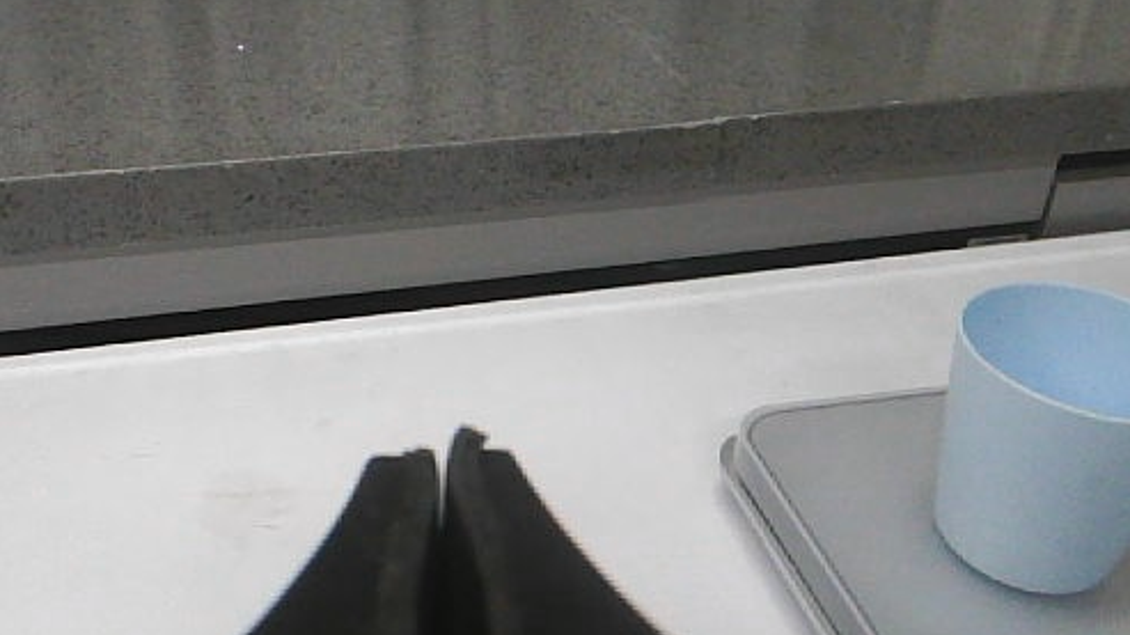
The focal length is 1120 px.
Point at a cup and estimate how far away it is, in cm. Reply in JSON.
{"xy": [1055, 441], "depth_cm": 33.4}
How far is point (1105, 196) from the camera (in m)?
0.658
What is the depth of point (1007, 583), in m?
0.377
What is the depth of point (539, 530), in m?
0.100
